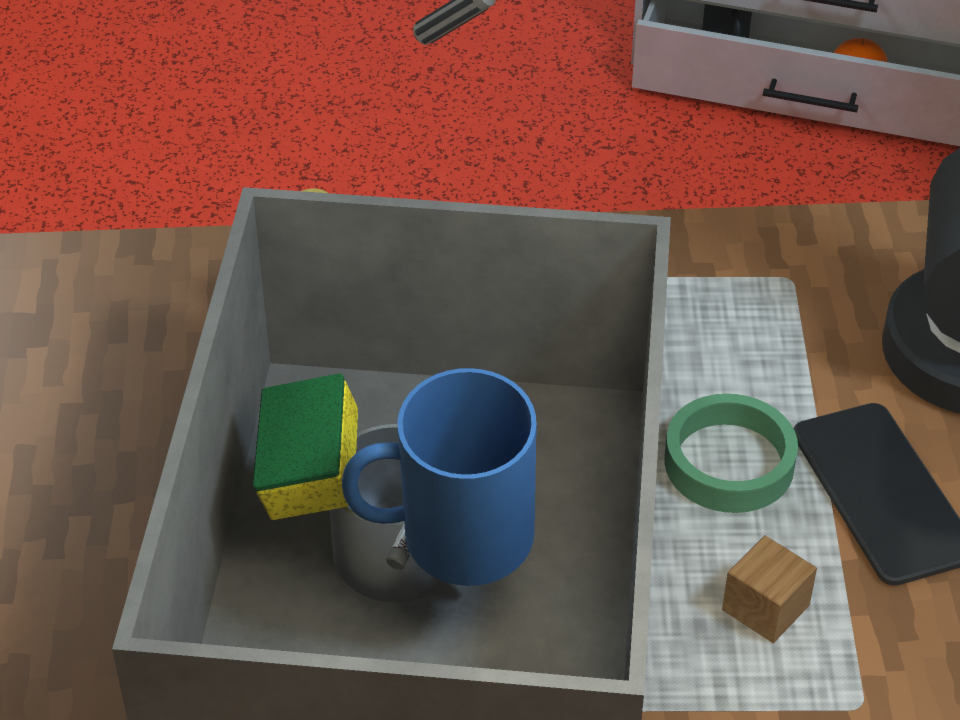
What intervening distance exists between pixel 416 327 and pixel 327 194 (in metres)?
0.13

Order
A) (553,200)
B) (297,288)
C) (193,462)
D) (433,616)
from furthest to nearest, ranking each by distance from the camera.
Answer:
(553,200)
(297,288)
(433,616)
(193,462)

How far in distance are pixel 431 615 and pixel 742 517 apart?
0.24 meters

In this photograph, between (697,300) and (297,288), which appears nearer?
(297,288)

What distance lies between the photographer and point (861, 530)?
140.7cm

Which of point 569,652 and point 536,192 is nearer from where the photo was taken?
point 569,652

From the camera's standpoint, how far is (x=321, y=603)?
53.84 inches

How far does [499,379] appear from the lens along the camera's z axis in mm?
1223

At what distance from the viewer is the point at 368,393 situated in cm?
150.5

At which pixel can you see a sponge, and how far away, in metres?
(304,445), 1.311 metres

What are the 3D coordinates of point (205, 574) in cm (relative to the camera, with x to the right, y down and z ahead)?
(-18.3, 14.3, 134.0)

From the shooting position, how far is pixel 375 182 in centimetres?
280.8

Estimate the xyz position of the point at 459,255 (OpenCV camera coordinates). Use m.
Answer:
(-0.015, -0.074, 1.427)

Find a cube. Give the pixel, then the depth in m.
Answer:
[769,588], 1.327 m

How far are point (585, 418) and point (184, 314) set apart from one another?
328 mm

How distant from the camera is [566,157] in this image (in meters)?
2.85

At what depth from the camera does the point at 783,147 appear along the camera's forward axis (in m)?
2.86

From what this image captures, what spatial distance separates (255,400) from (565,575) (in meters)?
0.27

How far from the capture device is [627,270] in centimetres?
142.1
